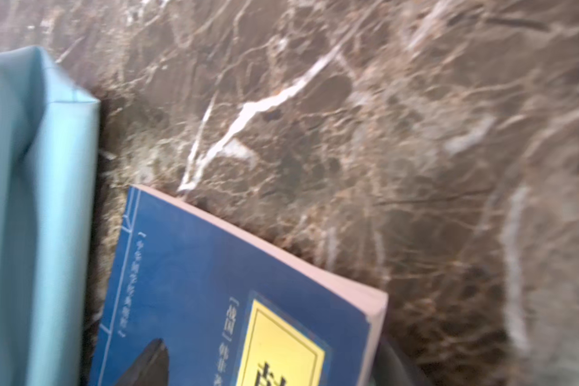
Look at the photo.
Shift needed to aim at the yellow label seen at x=282, y=359, excluding any forward motion? Roughly is fine. Answer in a sentence.
Go 5 mm right and 8 mm down.

How far would the fingers have to move in a straight line to touch the navy yellow-labelled book seen at x=267, y=328? Roughly is fine. Tell me briefly.
About 6 mm straight-line.

depth of the yellow label seen at x=282, y=359
Roughly is fine. Tell me briefly.
Approximately 96 mm.

